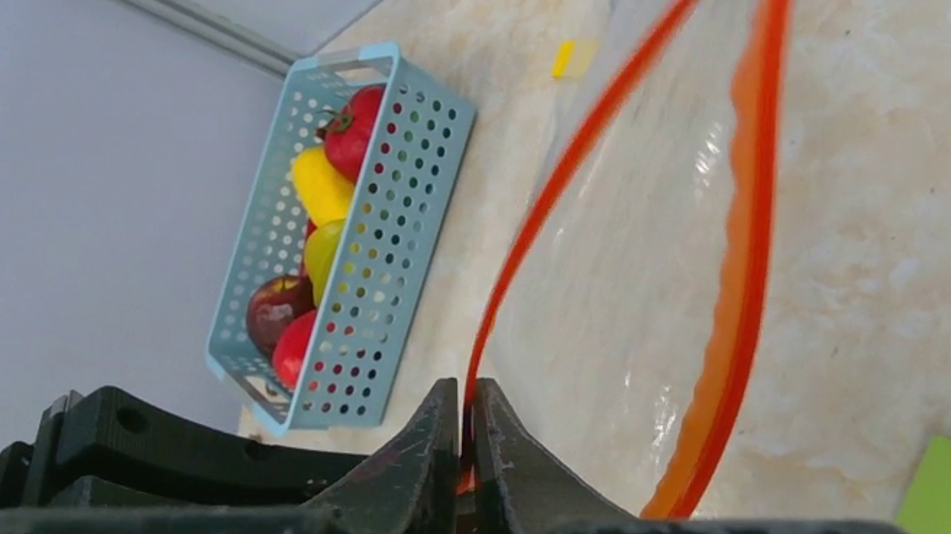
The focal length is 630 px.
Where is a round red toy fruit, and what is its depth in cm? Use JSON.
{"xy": [293, 343], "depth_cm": 47.6}
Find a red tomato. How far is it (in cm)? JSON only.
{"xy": [345, 133], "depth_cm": 50.5}
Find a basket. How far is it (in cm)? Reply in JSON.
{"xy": [404, 188], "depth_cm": 46.1}
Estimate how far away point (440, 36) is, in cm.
56.3
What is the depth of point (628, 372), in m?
0.341
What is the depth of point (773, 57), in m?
0.317
